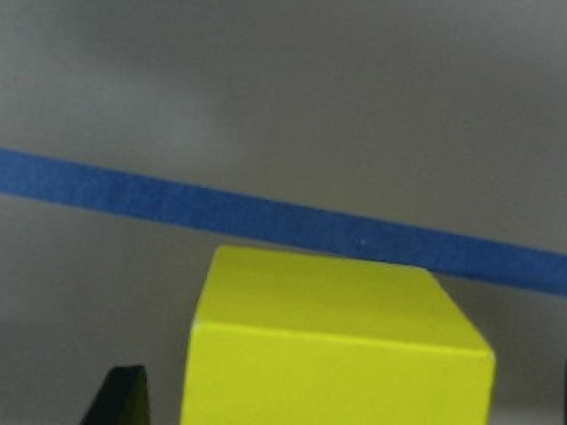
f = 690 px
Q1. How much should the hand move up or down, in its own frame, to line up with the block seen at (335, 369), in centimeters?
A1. 2.5 up

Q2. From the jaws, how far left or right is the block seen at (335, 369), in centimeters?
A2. 0.6 to the left

